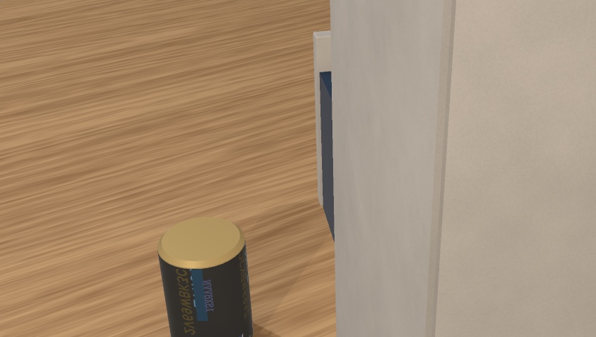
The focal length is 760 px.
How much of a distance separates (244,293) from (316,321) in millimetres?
91

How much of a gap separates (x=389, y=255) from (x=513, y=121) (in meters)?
0.11

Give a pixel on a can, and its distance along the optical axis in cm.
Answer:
(206, 279), 61.7 cm

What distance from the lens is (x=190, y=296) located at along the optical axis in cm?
62.6

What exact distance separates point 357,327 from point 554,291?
0.17m

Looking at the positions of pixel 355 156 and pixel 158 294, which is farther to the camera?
pixel 158 294

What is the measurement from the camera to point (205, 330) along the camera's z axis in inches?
25.27

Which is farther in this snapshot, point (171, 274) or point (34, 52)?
point (34, 52)

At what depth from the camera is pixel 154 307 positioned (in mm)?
736

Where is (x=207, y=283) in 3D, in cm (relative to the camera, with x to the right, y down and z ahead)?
(-7.3, 9.4, 61.9)

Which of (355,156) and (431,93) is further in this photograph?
(355,156)

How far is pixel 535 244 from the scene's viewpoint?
0.26m

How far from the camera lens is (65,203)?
91.3 centimetres

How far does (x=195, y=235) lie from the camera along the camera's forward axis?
2.115ft

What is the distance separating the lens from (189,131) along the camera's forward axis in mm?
1073

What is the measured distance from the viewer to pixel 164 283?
0.64 meters

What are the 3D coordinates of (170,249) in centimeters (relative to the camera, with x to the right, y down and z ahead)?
(-10.5, 6.7, 62.8)

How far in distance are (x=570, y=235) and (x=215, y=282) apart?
0.40 meters
